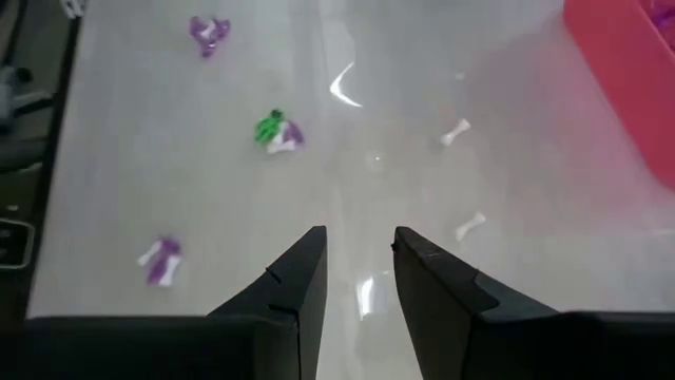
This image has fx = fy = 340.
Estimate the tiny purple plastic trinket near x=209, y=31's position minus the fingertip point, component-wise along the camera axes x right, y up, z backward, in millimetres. (-146, 186, -255)
